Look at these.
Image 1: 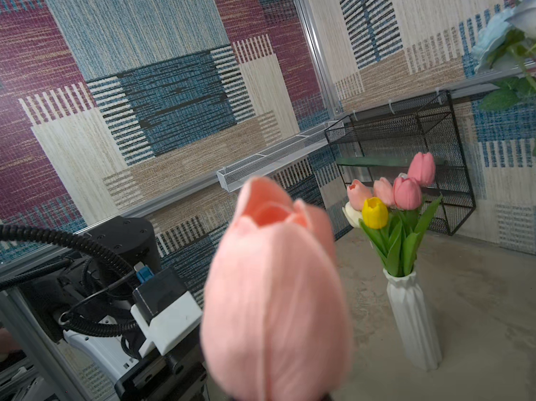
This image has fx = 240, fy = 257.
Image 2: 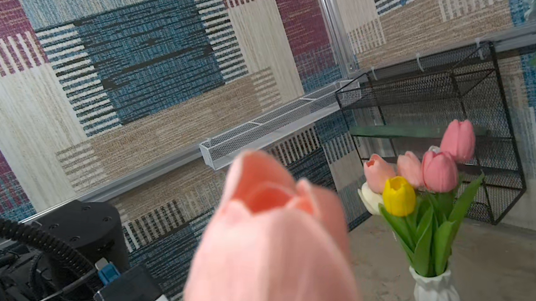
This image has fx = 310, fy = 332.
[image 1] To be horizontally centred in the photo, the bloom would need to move left.
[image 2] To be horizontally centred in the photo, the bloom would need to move left.
